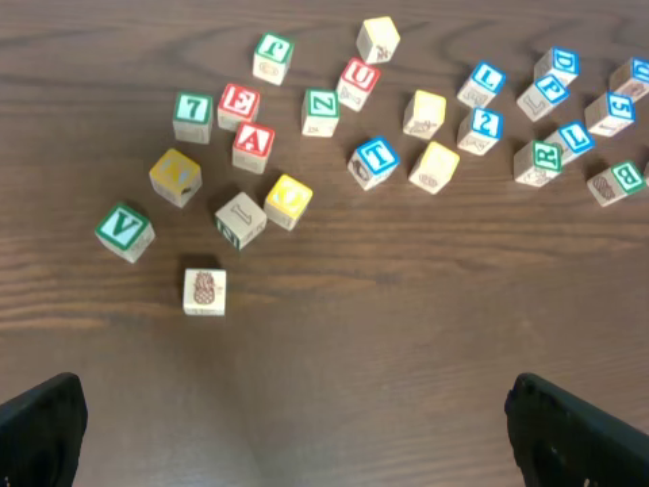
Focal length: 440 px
- Turn the image upside down: which of the cube seen at x=291, y=195 or the plain wooden block seen at x=203, y=279 would now appear higher?
- the plain wooden block
- To drag a selection box from the center of the plain wooden block seen at x=203, y=279 to the center of the cube seen at x=291, y=195 in top-origin pixel coordinates, would the y displacement be positive or negative?
- negative
